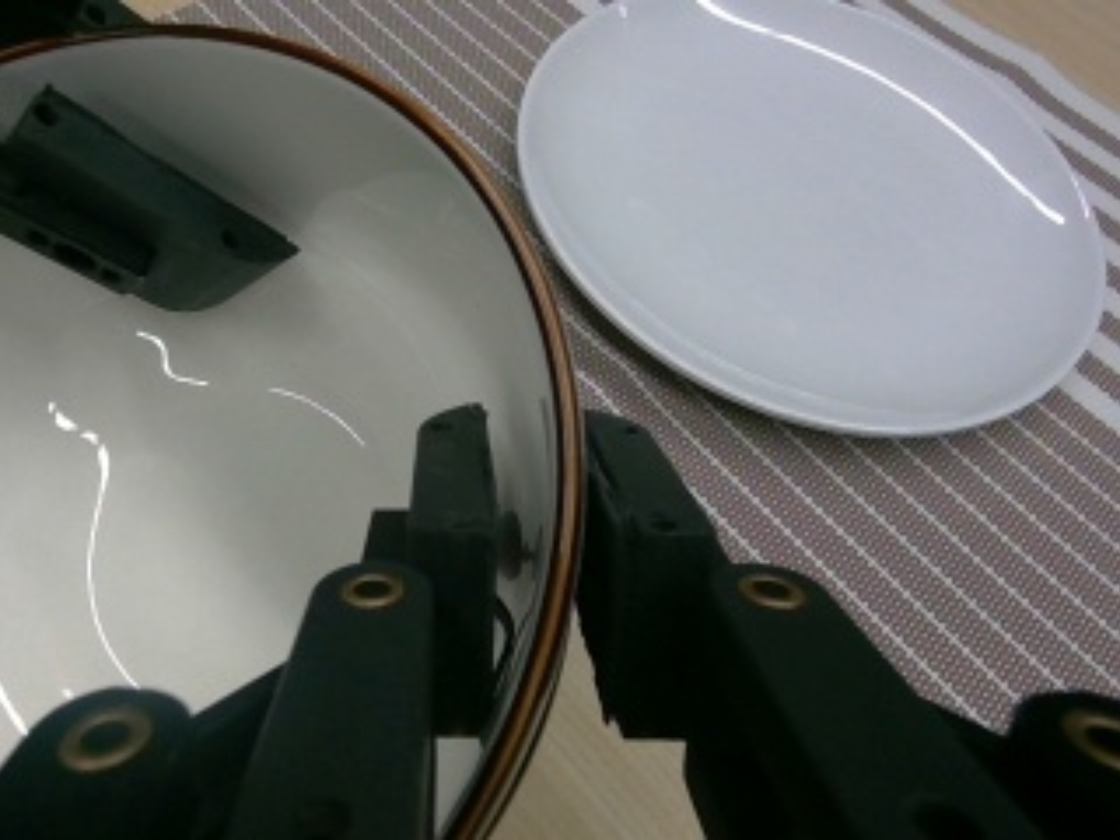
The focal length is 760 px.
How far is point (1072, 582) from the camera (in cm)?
21.7
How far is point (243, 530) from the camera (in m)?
0.156
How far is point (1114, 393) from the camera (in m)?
0.249
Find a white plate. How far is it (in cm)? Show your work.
Pixel: (810, 204)
Opposite edges: (538, 74), (1082, 346)
Size in pixels = √((1082 - 538)² + (346 - 74)²) = 608 px
Physical size ≈ 19.8 cm
Depth = focal length · physical size / size in pixels = 760 · 19.8 / 608 = 24.8 cm
